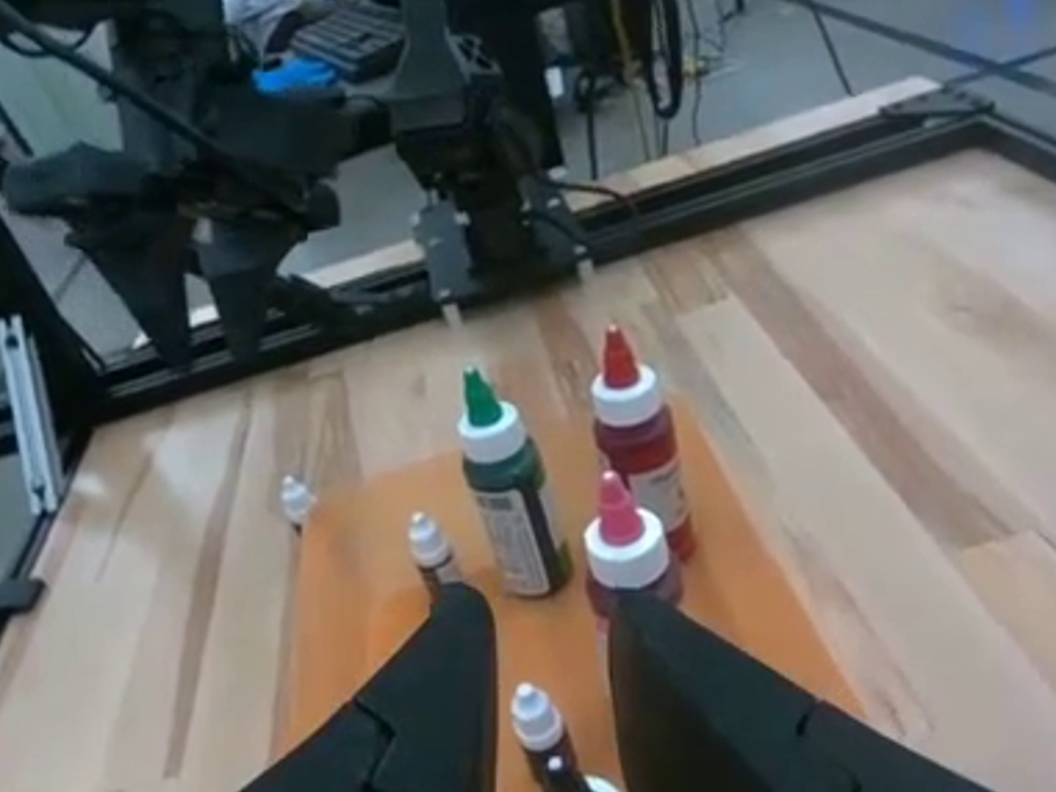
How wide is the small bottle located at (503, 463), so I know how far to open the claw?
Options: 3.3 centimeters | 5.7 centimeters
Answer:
3.3 centimeters
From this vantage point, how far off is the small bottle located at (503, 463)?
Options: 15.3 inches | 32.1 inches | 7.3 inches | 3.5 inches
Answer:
15.3 inches
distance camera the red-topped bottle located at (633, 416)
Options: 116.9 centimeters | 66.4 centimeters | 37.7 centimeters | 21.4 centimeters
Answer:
37.7 centimeters
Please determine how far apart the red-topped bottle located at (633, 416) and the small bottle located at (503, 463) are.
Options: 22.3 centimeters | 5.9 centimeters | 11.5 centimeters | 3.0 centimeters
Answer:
5.9 centimeters
